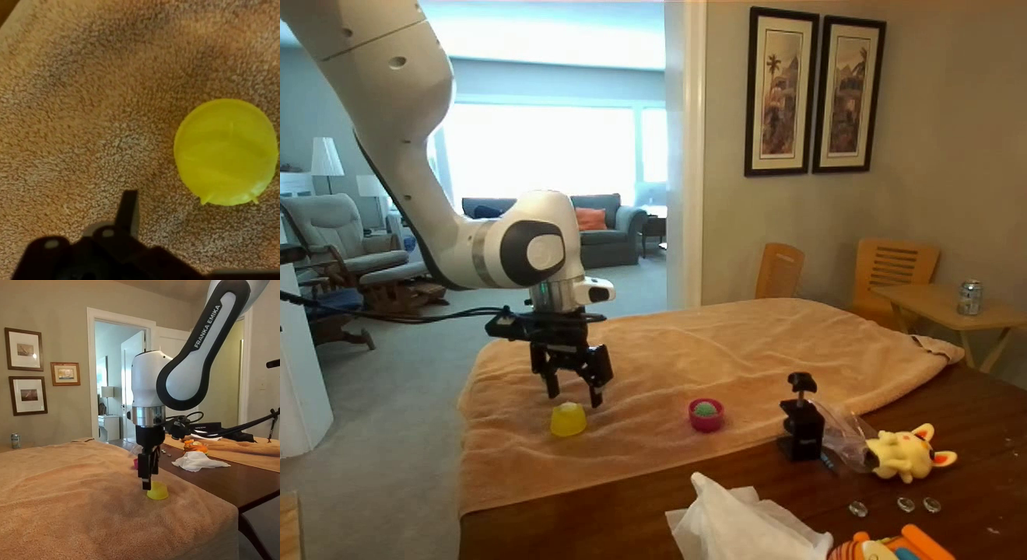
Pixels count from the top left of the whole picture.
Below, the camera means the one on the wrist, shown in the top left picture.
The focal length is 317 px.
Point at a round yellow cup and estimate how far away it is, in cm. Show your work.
Location: (225, 151)
Edge pixels: (226, 98), (226, 206)
Span in the image = 206 - 98 = 108 px
Physical span: about 6.1 cm
Distance = focal length * physical span / span in the image = 317 * 6.1 / 108 = 17.9 cm
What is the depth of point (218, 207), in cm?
20.4
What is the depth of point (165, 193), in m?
0.204
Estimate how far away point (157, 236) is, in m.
0.215
